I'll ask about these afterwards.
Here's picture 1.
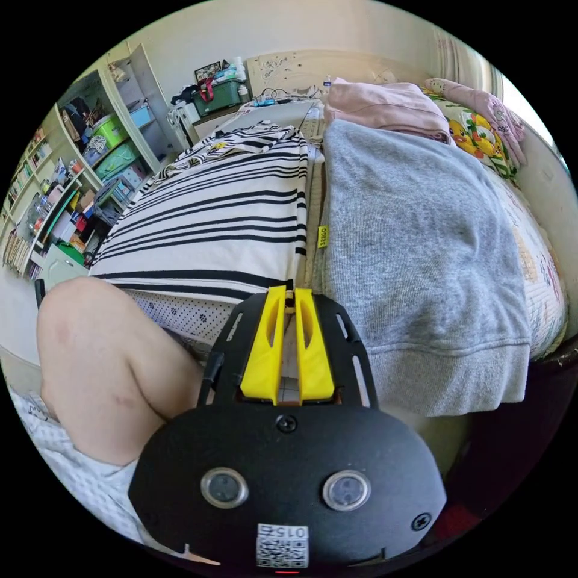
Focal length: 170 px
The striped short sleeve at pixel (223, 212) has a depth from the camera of 301mm.
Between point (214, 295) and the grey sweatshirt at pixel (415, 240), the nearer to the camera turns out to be the grey sweatshirt at pixel (415, 240).
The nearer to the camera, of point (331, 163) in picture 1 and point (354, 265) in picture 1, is point (354, 265) in picture 1.
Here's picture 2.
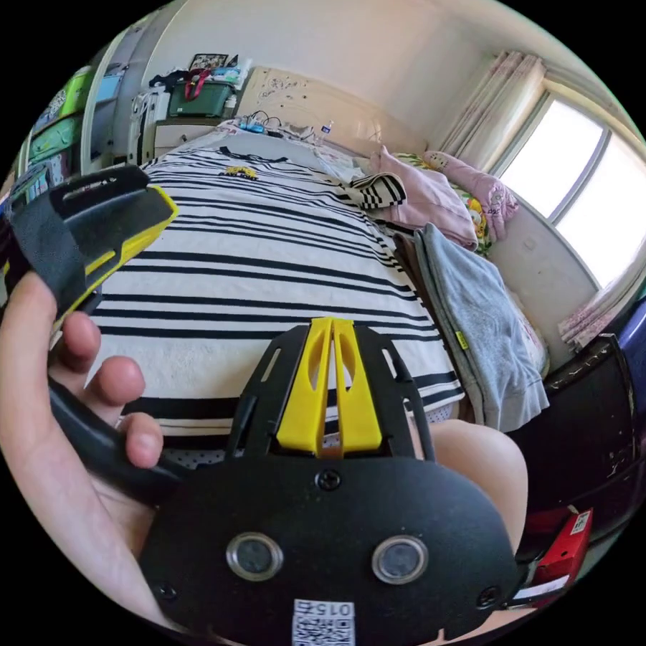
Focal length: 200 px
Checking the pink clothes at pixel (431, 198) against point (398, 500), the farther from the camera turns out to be the pink clothes at pixel (431, 198).
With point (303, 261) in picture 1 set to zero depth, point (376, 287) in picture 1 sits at -58mm.
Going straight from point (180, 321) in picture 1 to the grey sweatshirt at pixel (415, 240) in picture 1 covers 377mm.
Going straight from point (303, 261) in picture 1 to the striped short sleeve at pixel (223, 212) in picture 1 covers 206mm.
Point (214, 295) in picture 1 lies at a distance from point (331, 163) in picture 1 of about 285mm.
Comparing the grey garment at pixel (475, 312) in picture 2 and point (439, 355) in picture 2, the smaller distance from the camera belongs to point (439, 355) in picture 2.
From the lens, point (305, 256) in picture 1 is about 228mm away.
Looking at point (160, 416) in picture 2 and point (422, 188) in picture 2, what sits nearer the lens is point (160, 416) in picture 2.
